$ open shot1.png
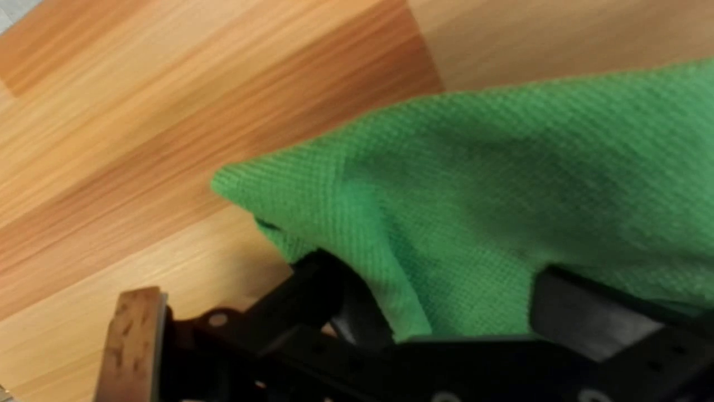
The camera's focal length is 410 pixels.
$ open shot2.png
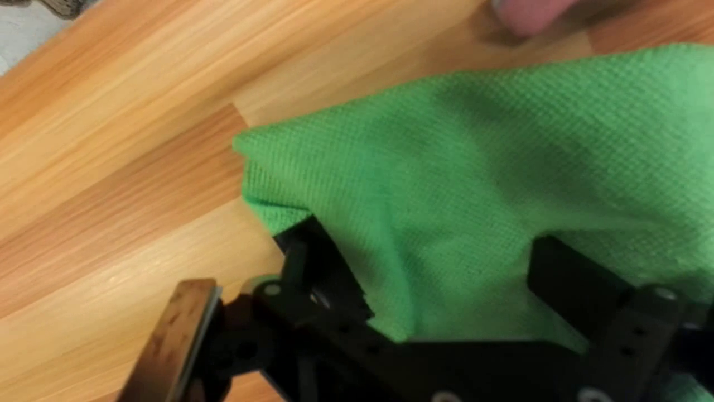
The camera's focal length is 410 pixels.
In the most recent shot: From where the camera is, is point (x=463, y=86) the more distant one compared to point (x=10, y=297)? No
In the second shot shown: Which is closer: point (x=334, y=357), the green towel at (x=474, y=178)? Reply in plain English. Of point (x=334, y=357) and the green towel at (x=474, y=178), the one in front from the camera's view is point (x=334, y=357).
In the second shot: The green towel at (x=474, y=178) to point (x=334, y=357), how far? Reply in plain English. The real-world distance between the green towel at (x=474, y=178) and point (x=334, y=357) is approximately 7.9 centimetres.
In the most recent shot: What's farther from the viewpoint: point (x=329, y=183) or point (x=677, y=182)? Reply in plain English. Checking point (x=329, y=183) against point (x=677, y=182), the farther from the camera turns out to be point (x=329, y=183).
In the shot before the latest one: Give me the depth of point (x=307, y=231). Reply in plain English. Looking through the camera, point (x=307, y=231) is about 12.8 centimetres away.
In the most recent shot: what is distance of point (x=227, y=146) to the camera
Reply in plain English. Measured from the camera, point (x=227, y=146) is 16.1 centimetres away.
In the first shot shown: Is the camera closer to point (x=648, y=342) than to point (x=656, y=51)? Yes
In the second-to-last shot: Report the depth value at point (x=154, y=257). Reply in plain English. Point (x=154, y=257) is at a depth of 16.5 centimetres.
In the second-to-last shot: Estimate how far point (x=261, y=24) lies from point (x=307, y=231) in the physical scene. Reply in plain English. Taking depth into account, point (x=307, y=231) and point (x=261, y=24) are 6.5 centimetres apart.
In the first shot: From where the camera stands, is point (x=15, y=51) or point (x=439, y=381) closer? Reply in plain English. Of point (x=15, y=51) and point (x=439, y=381), nearest the camera position is point (x=439, y=381).
